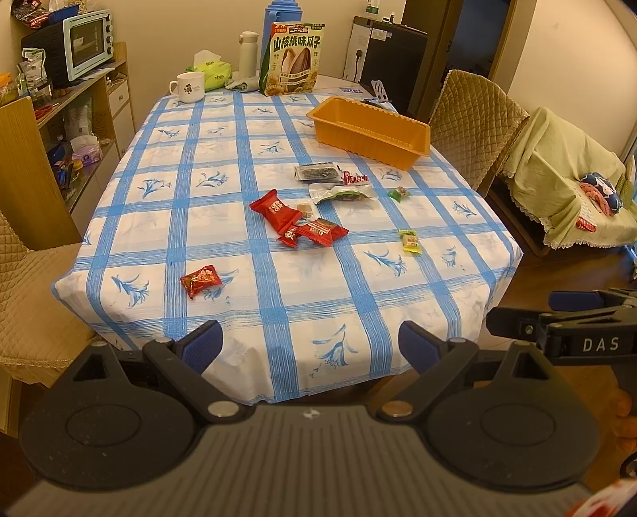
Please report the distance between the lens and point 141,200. 44.7 centimetres.
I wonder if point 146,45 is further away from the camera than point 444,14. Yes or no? No.
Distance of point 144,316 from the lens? 31.1 centimetres.
